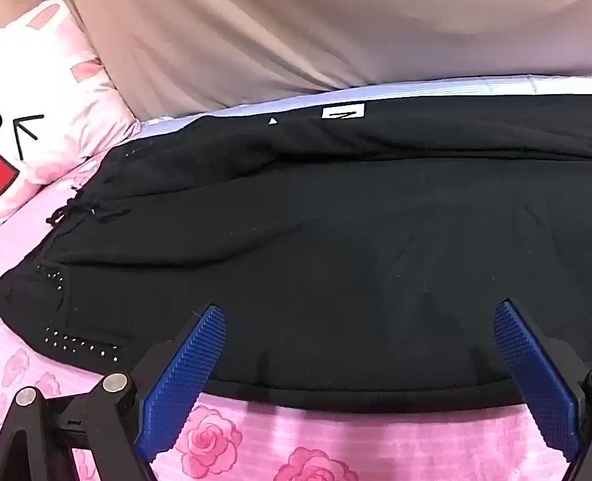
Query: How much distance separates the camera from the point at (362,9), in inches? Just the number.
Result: 14.3
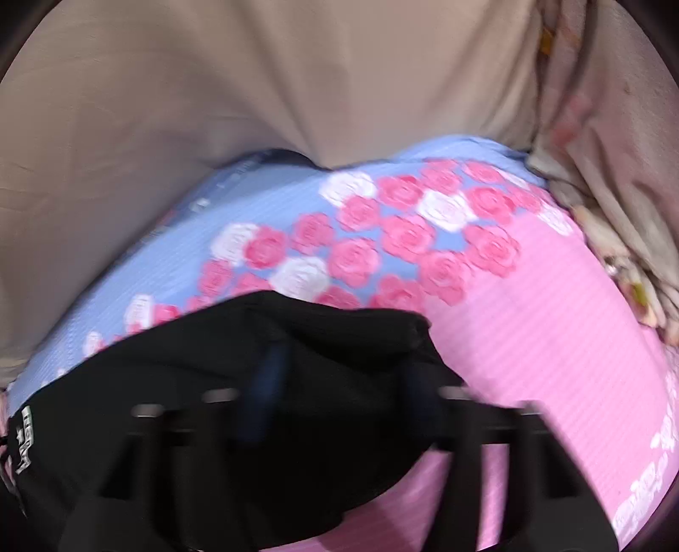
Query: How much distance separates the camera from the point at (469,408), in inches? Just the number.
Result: 2.6
